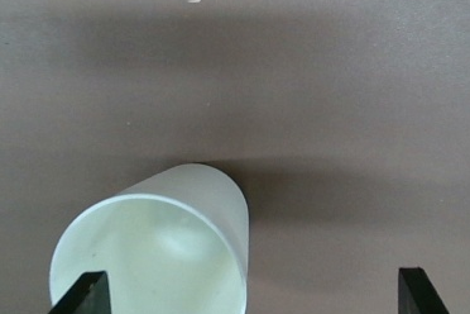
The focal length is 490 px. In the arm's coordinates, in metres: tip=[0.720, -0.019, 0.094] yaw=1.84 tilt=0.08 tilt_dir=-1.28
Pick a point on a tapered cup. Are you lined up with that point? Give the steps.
Tapered cup: at (161, 288)
Going straight down, the gripper lands at: (277, 190)
Error right in the image ≈ -0.054 m
Error up in the image ≈ -0.039 m
Image right, in the arm's axes = (cos(yaw), sin(yaw)) = (cos(1.84), sin(1.84)) = (-0.266, 0.964)
Image up, in the arm's axes = (-sin(yaw), cos(yaw)) = (-0.964, -0.266)
Move = error right × image right + error up × image up = -0.054 × (-0.266, 0.964) + (-0.039) × (-0.964, -0.266) = (0.052, -0.042) m
Goal = tip + move = (0.720, -0.019) + (0.052, -0.042) = (0.772, -0.061) m
Distance to move = √(0.052² + (-0.042)²) = 0.067 m
Lined up (within 0.02 m)? 0.067 ≥ 0.02, so no
